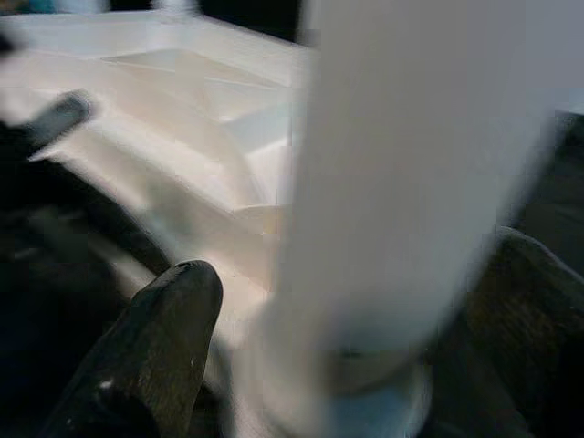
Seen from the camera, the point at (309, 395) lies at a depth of 8.6 cm.
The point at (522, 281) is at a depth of 7.0 cm.
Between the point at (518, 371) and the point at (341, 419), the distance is 3.9 cm.
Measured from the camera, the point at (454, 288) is 7.5 cm away.
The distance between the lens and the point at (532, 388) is 6.3 cm.
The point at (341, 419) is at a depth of 8.4 cm.
